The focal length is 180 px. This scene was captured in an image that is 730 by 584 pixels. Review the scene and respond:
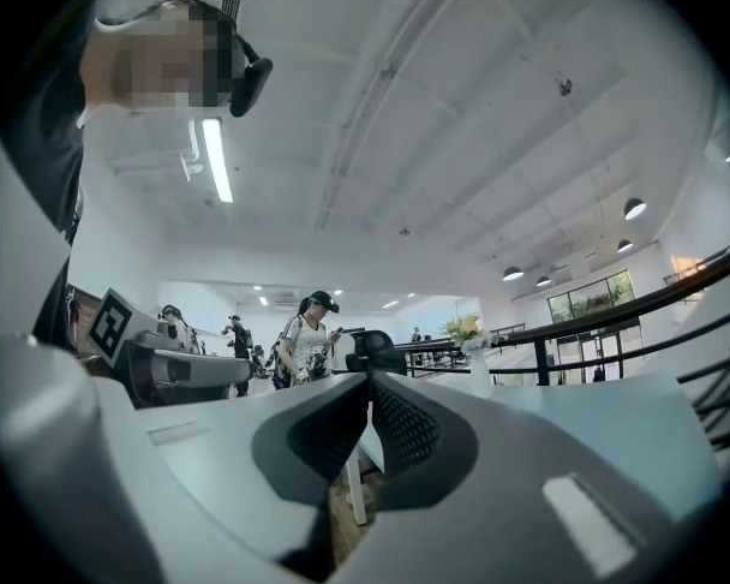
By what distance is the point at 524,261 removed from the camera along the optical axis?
4.642m

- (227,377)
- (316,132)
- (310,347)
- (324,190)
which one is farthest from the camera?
(324,190)

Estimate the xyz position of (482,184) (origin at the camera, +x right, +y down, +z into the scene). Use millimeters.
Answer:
(2213, -2037, 2769)

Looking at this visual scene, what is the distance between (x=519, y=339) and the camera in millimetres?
839

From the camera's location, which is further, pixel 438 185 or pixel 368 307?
pixel 368 307

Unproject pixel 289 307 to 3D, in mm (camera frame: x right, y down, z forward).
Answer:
(-2258, 456, 5264)

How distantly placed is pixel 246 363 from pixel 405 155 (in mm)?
3077

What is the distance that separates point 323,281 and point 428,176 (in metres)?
2.699

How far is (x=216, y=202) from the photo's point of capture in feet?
7.910

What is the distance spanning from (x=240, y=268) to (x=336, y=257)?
1840 millimetres

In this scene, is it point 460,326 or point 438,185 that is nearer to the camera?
point 460,326

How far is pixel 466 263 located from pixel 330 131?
4.793m

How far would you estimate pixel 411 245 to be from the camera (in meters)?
4.322

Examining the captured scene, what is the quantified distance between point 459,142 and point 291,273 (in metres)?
3.566

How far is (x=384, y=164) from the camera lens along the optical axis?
2.421 m

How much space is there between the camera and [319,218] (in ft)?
10.951

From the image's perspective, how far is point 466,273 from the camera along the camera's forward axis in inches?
191.17

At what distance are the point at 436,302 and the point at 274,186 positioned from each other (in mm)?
5173

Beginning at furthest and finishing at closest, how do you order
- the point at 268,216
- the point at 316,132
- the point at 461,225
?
the point at 461,225 → the point at 268,216 → the point at 316,132

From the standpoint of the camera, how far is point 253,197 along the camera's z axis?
258.5 centimetres

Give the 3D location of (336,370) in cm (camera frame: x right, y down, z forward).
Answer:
(-29.8, 82.6, 182.1)

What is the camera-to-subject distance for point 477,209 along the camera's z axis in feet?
11.185

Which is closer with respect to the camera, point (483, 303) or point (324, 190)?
point (324, 190)
